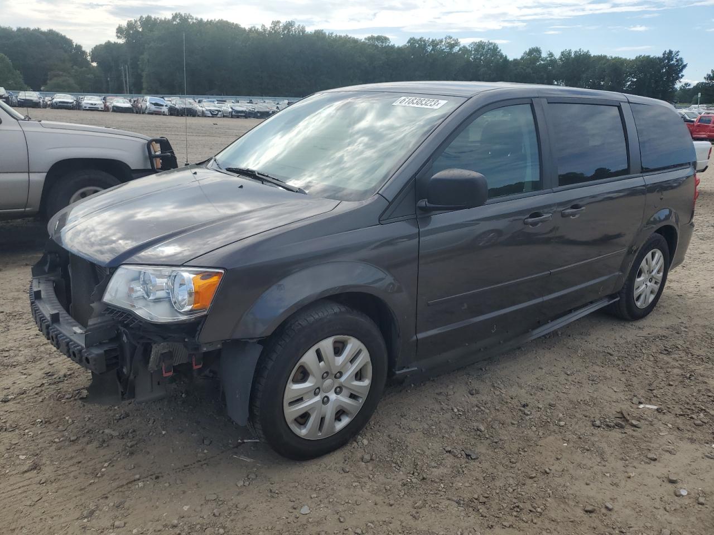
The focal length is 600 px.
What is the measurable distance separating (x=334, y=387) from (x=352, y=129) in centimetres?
155

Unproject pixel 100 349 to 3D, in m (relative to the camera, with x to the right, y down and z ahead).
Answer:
(-1.09, 0.35, 2.53)

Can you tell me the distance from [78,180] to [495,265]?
4687mm

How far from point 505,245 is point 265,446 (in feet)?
5.76

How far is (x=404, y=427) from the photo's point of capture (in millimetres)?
3301

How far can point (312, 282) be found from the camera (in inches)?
106

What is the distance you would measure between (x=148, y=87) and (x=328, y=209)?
73766 millimetres

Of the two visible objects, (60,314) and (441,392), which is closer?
(60,314)

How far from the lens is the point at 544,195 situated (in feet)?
12.3

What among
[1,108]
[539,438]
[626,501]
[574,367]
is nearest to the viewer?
[626,501]

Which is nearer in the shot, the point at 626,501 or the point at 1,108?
the point at 626,501

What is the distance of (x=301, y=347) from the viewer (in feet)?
8.83

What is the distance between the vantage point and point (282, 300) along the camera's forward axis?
2615mm

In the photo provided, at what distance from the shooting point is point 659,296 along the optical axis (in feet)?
17.4

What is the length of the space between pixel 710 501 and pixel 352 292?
195 cm

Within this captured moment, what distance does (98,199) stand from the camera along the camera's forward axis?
3.54 meters

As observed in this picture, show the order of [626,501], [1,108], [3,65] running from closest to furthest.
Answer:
[626,501], [1,108], [3,65]

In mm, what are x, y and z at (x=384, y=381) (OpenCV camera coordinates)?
(141, 595, 3119)

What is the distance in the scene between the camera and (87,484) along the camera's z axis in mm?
2701

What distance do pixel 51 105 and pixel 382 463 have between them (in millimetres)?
54946

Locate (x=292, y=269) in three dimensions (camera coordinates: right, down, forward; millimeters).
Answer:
(-289, 9, 2660)

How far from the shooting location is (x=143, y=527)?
2.45 m

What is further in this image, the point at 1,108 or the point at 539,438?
the point at 1,108
